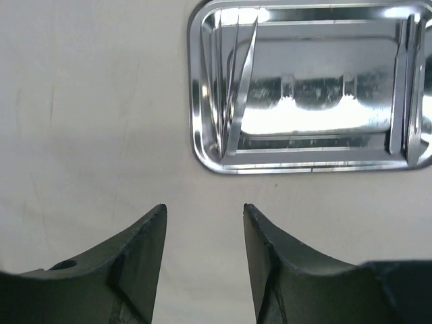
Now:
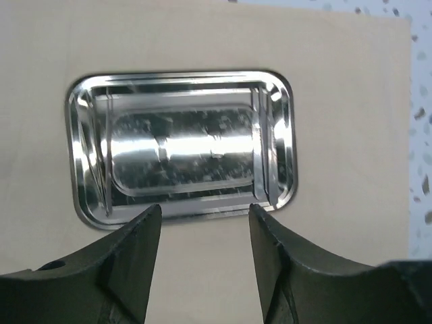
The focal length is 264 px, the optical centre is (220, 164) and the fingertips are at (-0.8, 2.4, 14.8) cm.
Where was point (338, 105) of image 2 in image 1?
out of view
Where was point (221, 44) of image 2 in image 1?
out of view
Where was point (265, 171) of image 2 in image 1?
[405, 122]
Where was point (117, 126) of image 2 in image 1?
[242, 59]
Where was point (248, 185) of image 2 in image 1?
[383, 136]
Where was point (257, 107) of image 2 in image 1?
[404, 41]
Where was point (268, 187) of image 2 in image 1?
[406, 140]
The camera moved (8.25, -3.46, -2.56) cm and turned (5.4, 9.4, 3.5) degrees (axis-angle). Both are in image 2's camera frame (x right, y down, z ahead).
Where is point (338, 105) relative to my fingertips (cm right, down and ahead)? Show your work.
In image 1: out of view, so can't triangulate
Depth ≈ 32.9 cm
Right of the camera ≈ 14.9 cm
Down from the camera ≈ -7.4 cm
Offset = (right, down, depth) − fingertips = (14.9, -7.4, 32.9) − (-0.8, 2.4, 14.8) = (15.7, -9.8, 18.1) cm
If I closed now, would that point be between the fingertips? no
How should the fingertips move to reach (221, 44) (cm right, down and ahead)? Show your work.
In image 1: out of view, so can't triangulate
Depth ≈ 30.1 cm
Right of the camera = (x − centre x) × depth / focal length = (221 − 220) × 30.1 / 264 = 0.1 cm
Down from the camera = (y − centre y) × depth / focal length = (44 − 164) × 30.1 / 264 = -13.7 cm
Offset = (right, down, depth) − fingertips = (0.1, -13.7, 30.1) − (-0.8, 2.4, 14.8) = (0.9, -16.1, 15.3) cm
If I closed now, would that point be between the fingertips? no
